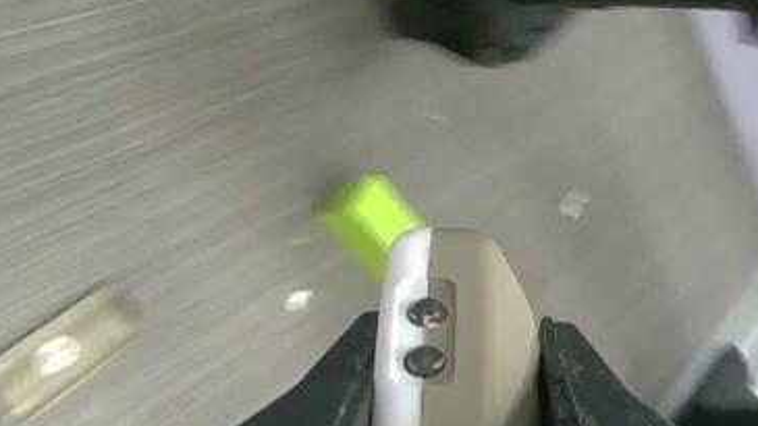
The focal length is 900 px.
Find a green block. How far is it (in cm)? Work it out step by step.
Location: (368, 217)
Opposite edges: (347, 246), (400, 193)
Span in the image = sqrt((400 - 347)^2 + (246 - 193)^2) = 75 px
True span ≈ 3.5 cm
Depth = focal length * true span / span in the image = 900 * 3.5 / 75 = 42.0 cm
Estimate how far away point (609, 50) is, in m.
0.659
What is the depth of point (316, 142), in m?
0.426
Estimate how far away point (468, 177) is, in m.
0.505
